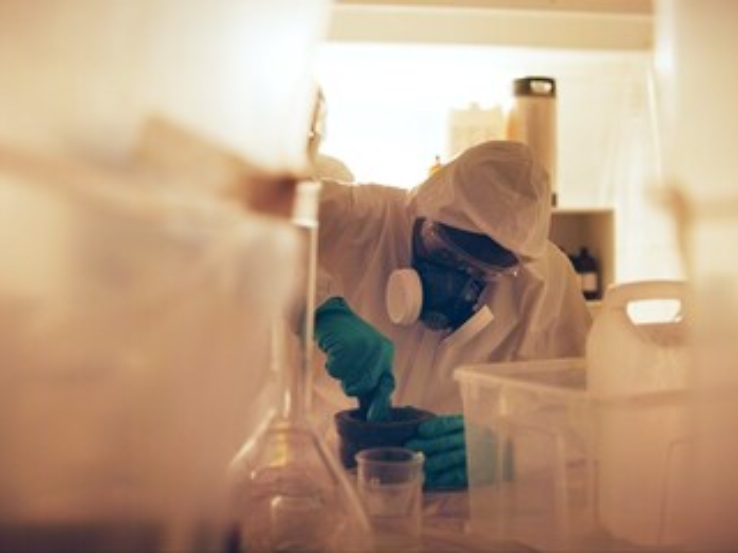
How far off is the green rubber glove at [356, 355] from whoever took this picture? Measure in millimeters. 1121
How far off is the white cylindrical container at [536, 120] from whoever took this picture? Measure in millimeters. 2168
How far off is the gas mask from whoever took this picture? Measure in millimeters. 1345
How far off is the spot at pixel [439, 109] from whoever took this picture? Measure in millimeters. 2299
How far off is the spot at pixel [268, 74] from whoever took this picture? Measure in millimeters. 718
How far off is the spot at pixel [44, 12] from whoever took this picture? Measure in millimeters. 652
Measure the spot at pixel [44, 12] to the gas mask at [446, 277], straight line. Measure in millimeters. 807
